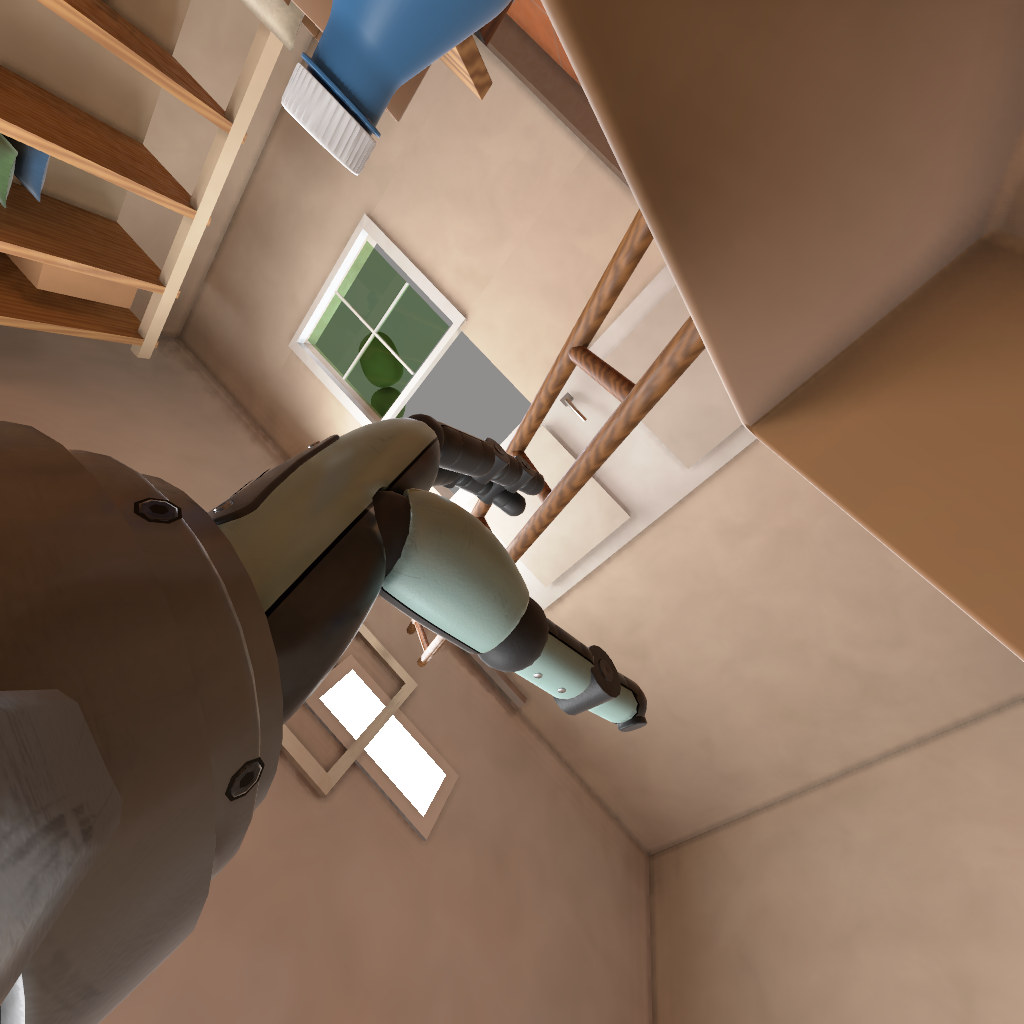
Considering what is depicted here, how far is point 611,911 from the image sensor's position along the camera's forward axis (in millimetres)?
2310

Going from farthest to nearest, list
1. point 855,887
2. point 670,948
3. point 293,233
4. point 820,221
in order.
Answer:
point 293,233
point 670,948
point 855,887
point 820,221

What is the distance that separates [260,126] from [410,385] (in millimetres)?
1789

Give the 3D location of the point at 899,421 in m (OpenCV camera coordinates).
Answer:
(0.223, -0.052, 0.228)

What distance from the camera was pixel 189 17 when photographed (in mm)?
1913

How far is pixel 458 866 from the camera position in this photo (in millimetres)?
1899

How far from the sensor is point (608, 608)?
2.506 metres

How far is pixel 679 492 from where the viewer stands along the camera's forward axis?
2214 millimetres

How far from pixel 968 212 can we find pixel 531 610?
307 millimetres

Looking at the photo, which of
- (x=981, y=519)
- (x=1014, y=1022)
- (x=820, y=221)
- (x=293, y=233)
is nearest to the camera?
(x=820, y=221)

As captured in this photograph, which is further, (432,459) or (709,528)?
(709,528)

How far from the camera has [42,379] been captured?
2.097 metres

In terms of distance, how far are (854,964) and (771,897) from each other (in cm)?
42.7

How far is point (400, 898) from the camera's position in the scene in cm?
165.8

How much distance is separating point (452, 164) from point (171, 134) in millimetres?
1543

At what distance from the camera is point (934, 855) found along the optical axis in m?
1.762

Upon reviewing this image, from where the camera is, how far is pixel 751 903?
2.130 m

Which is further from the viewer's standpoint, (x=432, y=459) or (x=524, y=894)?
(x=524, y=894)

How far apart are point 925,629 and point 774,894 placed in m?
1.591

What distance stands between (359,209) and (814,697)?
155.01 inches

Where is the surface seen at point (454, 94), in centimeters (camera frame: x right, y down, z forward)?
(-30.9, -224.7, 213.5)

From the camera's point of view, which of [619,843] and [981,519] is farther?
[619,843]

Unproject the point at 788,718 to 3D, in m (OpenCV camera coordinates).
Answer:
(1.620, 1.210, 2.324)
